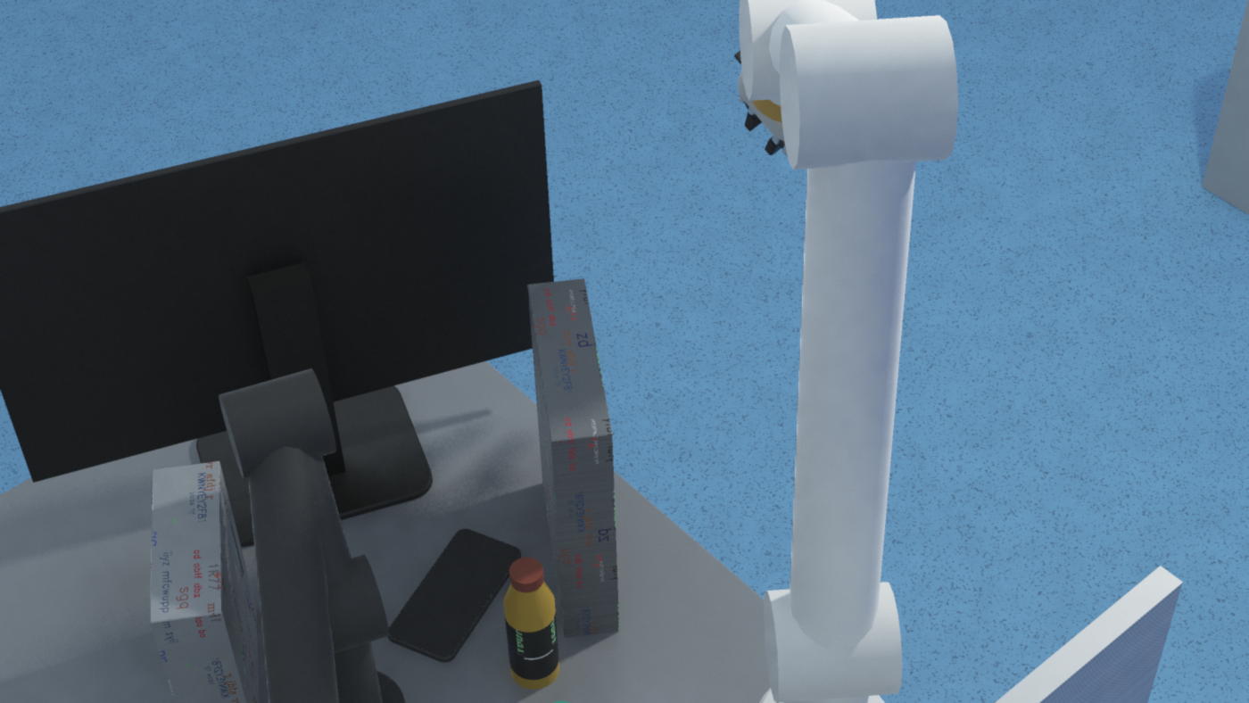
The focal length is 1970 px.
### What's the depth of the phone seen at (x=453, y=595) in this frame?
1.91 m

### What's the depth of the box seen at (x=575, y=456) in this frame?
1.70 m

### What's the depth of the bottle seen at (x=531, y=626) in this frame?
1.77 m

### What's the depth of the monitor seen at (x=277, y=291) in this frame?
1.83 m

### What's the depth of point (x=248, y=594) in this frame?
1.86 m

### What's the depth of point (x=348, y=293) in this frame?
1.89 m

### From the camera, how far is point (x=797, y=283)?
3.44 m

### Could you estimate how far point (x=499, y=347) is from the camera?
2.02 m

